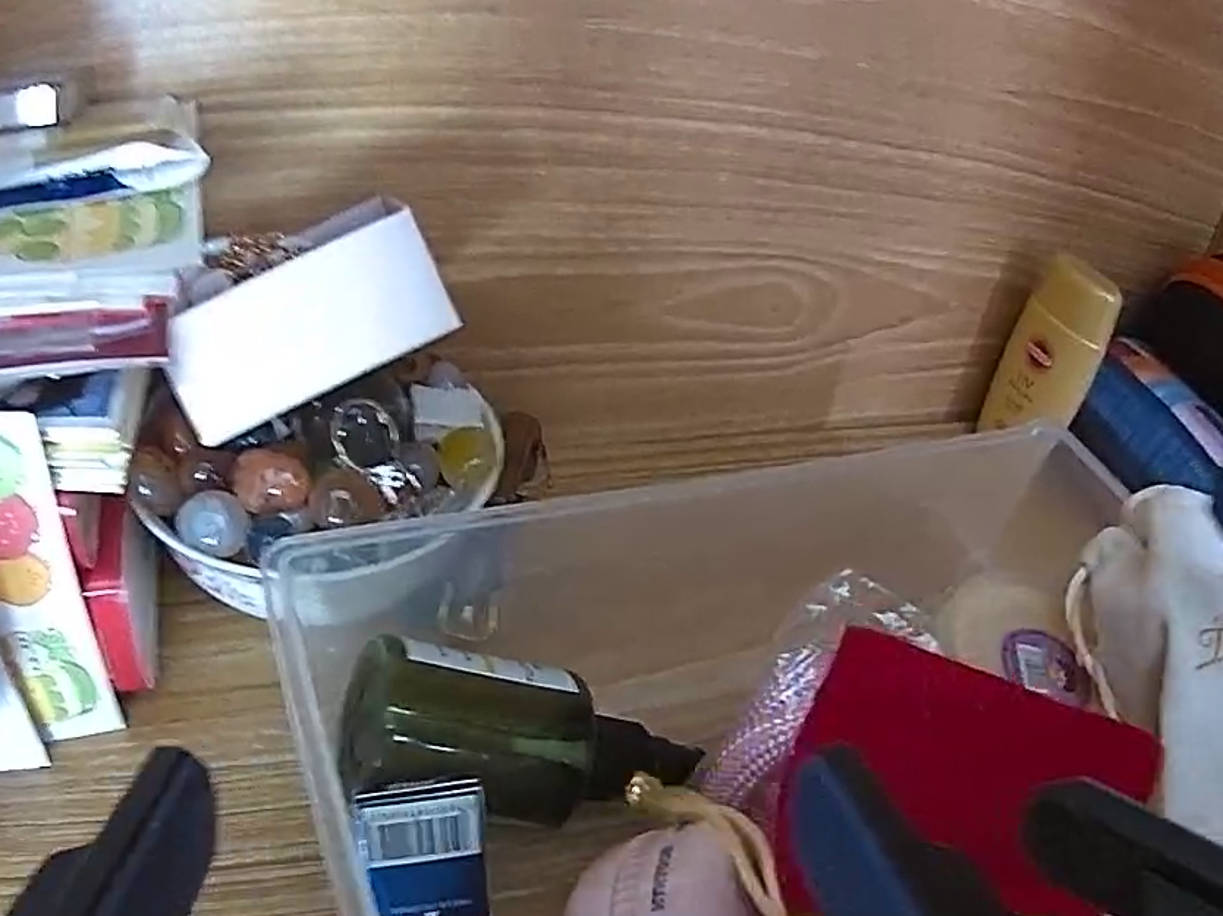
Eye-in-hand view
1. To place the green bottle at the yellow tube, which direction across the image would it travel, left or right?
Right
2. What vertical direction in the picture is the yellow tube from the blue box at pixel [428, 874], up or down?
Up
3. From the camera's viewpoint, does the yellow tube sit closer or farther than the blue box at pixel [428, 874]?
Farther
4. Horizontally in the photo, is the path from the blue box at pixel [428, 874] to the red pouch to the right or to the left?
Right
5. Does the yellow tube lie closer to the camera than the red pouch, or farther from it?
Farther
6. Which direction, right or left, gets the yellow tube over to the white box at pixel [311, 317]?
Left
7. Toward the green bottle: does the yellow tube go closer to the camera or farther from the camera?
Closer
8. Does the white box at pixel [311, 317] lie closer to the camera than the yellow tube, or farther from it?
Closer
